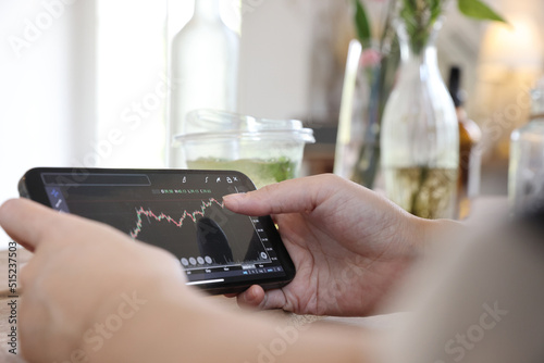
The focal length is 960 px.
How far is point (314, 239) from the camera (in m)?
0.633
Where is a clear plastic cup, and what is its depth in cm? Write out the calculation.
Position in the image: (245, 145)
Edge pixels: (175, 137), (303, 151)
Size in the image = sqrt((303 - 175)^2 + (151 - 137)^2) = 129 px
True size: about 9.3 cm
Distance = focal length * true size / size in the image = 960 * 9.3 / 129 = 69.2 cm
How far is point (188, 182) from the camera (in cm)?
59.5
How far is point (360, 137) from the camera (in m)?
0.940
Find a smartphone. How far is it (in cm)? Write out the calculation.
Position in the image: (175, 220)
Edge pixels: (32, 170), (293, 265)
Size in the image = sqrt((293 - 32)^2 + (265 - 170)^2) = 278 px
True size: about 16.6 cm
Distance = focal length * true size / size in the image = 960 * 16.6 / 278 = 57.3 cm
